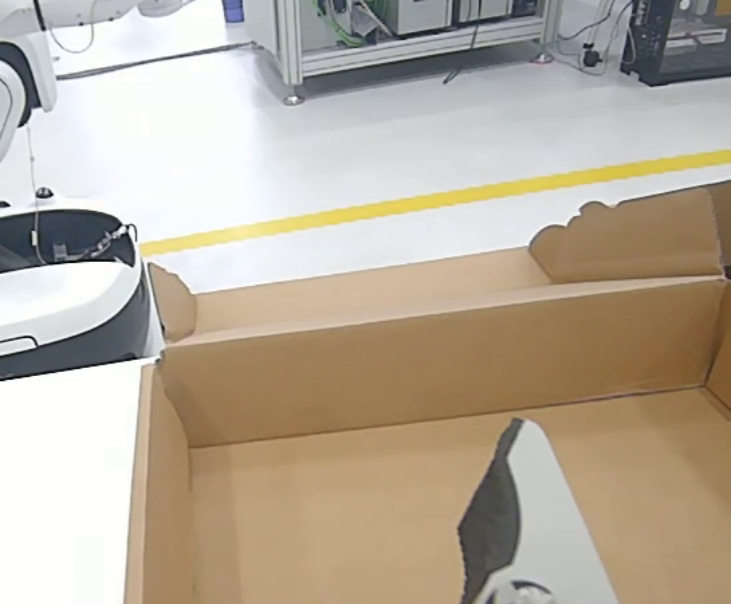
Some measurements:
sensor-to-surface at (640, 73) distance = 3.10m
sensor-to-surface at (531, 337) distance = 0.40m
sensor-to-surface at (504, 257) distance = 0.65m
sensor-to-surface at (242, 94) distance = 3.11m
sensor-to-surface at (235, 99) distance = 3.06m
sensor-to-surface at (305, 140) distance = 2.65m
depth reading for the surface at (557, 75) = 3.12m
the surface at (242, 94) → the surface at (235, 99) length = 0.07m
